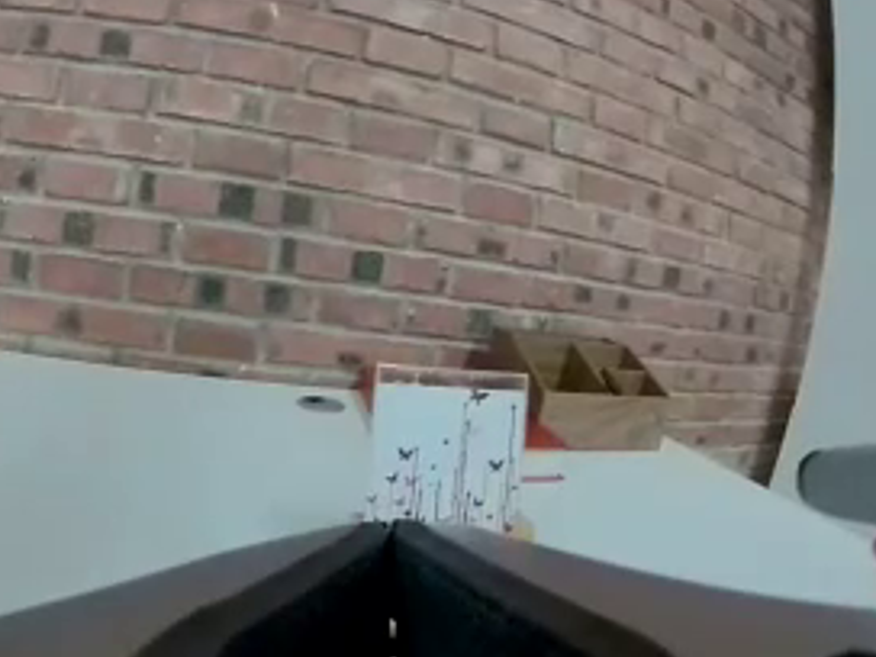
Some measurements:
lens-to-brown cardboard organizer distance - 52 centimeters
